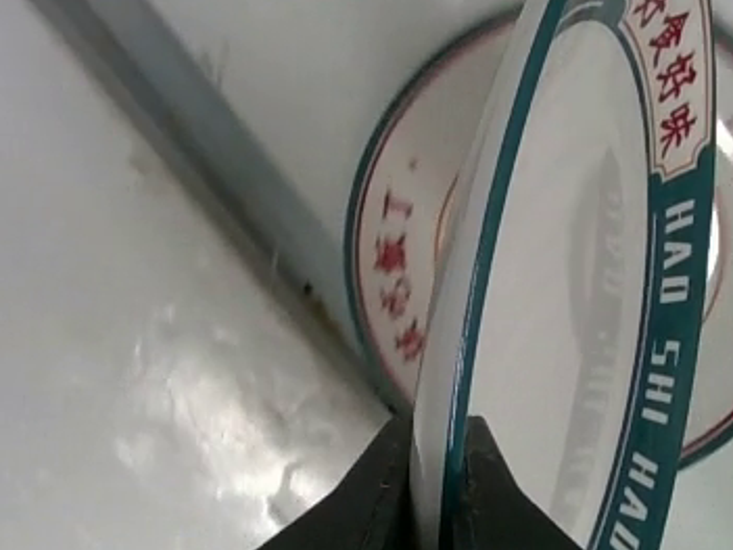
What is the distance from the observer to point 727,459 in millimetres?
349

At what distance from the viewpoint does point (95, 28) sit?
1.053ft

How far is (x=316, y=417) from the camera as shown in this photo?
1.125 ft

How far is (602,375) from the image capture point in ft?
0.718

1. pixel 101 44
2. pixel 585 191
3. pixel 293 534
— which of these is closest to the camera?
pixel 293 534

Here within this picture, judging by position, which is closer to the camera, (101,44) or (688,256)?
(688,256)

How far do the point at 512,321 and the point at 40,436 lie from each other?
8.96 inches

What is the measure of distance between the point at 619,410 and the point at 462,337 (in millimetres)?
130

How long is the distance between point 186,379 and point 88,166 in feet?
0.292

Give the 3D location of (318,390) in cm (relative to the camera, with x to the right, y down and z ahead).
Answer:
(-1.9, 4.7, 34.2)

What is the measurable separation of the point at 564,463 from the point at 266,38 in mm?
199

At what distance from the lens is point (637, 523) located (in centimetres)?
22.2

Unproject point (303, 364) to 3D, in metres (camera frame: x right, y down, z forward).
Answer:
(-0.025, 0.037, 0.341)

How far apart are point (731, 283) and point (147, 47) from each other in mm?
248

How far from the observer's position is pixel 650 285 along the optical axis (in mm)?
224

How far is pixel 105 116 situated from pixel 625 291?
20.7 centimetres

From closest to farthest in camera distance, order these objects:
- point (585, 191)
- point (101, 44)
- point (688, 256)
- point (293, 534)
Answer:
point (293, 534) < point (585, 191) < point (688, 256) < point (101, 44)

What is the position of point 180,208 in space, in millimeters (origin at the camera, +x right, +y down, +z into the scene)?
(-70, -25, 330)

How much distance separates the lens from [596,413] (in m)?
0.219

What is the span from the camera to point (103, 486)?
1.126 feet

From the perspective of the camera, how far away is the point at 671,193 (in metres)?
0.219

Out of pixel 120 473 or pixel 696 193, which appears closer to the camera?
pixel 696 193

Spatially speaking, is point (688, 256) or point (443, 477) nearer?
point (443, 477)
